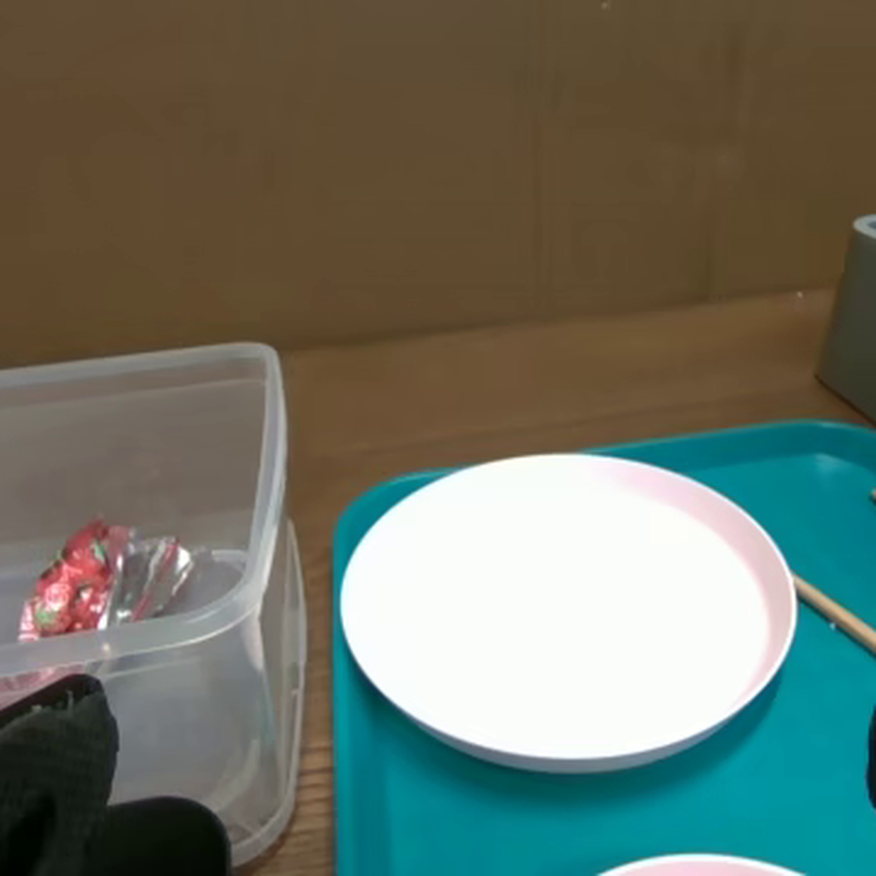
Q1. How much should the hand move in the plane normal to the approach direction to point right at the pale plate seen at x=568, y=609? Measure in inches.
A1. Right 1.2 inches and down 5.5 inches.

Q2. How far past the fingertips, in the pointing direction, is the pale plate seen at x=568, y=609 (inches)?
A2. 7.9 inches.

